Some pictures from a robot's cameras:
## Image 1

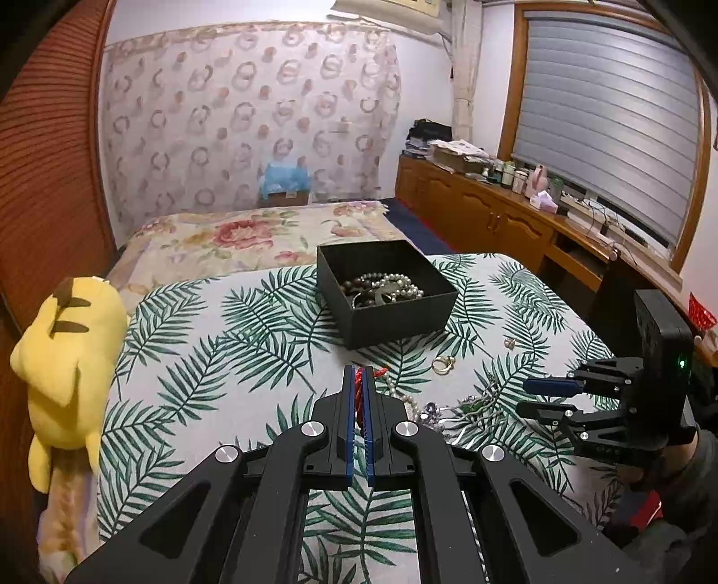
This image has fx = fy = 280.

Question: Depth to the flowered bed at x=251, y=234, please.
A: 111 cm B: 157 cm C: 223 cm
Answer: A

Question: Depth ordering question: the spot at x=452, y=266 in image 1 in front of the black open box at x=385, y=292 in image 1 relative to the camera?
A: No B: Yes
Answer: A

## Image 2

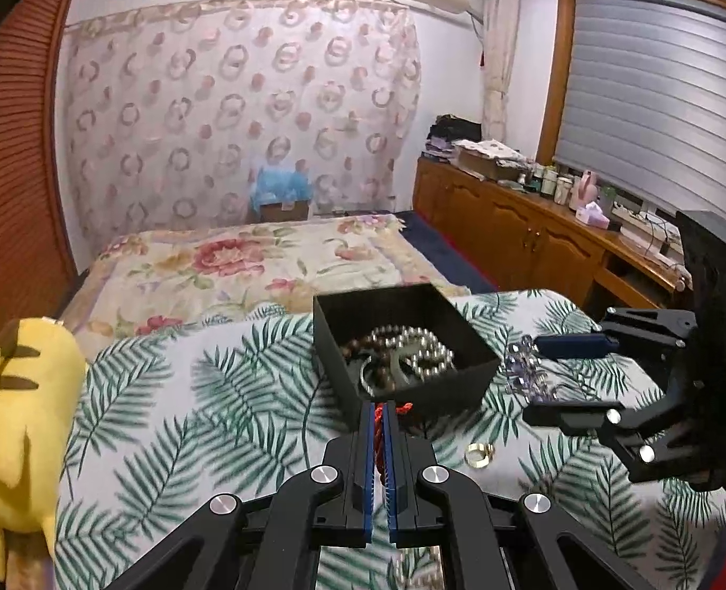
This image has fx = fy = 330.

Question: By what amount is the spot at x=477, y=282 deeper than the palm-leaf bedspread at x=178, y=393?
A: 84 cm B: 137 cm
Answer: A

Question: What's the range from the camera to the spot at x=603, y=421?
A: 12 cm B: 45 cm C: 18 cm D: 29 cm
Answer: A

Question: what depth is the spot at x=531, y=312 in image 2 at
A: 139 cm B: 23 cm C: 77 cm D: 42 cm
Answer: D

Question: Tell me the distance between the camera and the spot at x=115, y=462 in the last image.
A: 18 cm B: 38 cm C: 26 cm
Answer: A

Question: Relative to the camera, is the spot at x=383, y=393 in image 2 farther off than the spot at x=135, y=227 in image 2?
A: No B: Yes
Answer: A

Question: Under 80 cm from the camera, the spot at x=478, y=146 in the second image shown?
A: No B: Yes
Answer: A

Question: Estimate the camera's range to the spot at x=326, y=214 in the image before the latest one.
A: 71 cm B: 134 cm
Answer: B

